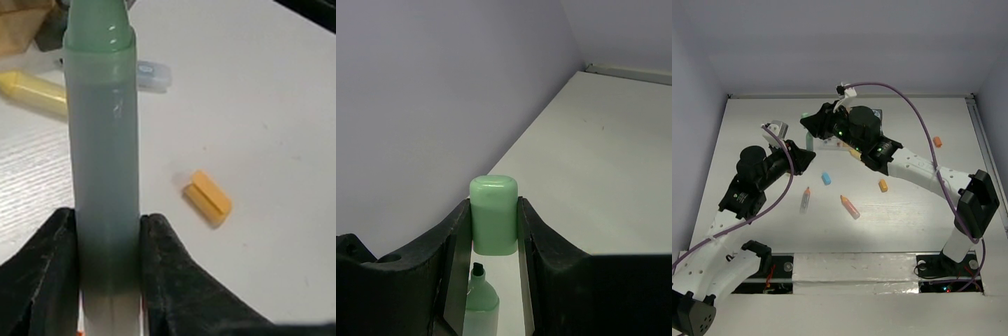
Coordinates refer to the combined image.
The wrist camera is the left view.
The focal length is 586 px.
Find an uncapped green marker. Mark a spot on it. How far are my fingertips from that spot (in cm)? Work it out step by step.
Where the fingertips would meet: pixel (110, 222), depth ≈ 14.9 cm
Uncapped green marker: pixel (105, 121), depth ≈ 11.5 cm
Forward = object depth - fingertip depth = 11.5 - 14.9 = -3.4 cm
Right of the fingertips ≈ 0.0 cm
Down from the fingertips ≈ -2.4 cm
Total distance = sqrt(forward^2 + right^2 + down^2) = sqrt((-3.4)^2 + 0.0^2 + (-2.4)^2) = 4.2 cm
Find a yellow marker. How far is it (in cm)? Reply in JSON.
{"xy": [26, 87], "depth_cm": 45.3}
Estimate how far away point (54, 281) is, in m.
0.099
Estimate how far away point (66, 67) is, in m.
0.113
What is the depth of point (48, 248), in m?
0.113
